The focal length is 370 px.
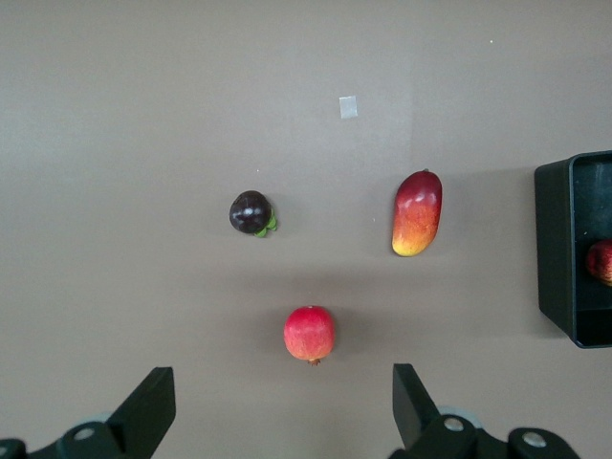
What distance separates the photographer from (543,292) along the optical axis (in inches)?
21.07

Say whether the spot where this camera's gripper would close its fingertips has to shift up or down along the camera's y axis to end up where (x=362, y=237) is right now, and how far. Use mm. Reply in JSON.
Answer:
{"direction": "up", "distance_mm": 56}

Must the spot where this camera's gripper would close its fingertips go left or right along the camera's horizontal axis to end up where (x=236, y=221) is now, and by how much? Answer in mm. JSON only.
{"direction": "left", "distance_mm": 91}

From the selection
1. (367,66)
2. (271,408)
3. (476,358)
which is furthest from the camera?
(271,408)

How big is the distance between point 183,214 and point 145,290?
0.14 m

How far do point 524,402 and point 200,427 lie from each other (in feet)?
1.73

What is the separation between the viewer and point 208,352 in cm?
60.5

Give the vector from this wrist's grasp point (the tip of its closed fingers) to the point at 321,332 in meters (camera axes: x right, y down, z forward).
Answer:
(0.028, 0.077, 0.358)

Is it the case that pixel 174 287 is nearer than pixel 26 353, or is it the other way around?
pixel 174 287

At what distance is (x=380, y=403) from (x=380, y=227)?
0.929 ft

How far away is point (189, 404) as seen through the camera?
2.034ft

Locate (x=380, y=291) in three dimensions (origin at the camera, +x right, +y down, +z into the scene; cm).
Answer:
(10.9, 8.8, 56.8)

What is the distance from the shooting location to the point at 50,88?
0.57m

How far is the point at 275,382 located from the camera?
0.60 metres

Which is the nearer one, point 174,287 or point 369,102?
point 369,102

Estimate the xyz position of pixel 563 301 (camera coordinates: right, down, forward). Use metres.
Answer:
(0.331, 0.088, 0.477)

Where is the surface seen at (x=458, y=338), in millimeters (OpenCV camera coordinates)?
(230, 162, 567)

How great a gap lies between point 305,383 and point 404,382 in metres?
0.50

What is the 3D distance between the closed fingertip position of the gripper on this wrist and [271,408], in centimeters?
50.1

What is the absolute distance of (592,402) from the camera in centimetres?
56.2

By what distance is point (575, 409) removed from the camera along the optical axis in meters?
0.57

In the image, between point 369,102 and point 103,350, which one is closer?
point 369,102

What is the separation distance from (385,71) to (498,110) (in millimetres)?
169

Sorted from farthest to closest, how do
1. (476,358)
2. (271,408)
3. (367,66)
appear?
(271,408) → (476,358) → (367,66)

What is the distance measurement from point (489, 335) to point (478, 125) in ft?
1.03

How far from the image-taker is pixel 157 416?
0.437 ft

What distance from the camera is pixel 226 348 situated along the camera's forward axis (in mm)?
601
